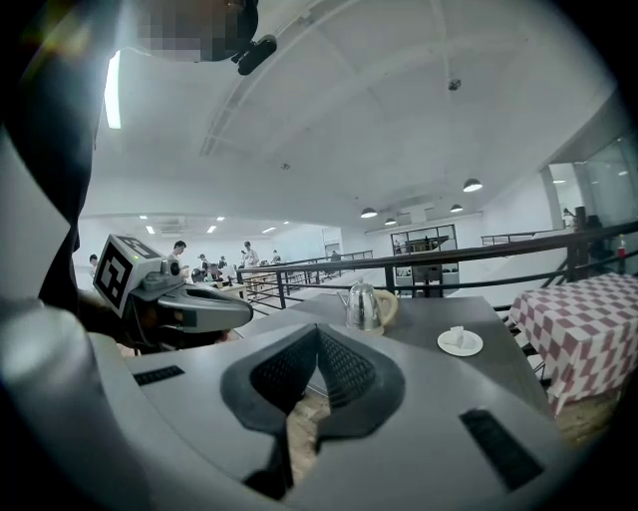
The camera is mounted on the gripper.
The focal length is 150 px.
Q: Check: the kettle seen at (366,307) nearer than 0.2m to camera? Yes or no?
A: no
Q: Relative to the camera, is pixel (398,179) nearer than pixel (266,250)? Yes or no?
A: yes
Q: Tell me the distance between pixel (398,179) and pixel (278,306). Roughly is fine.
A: 5.2m
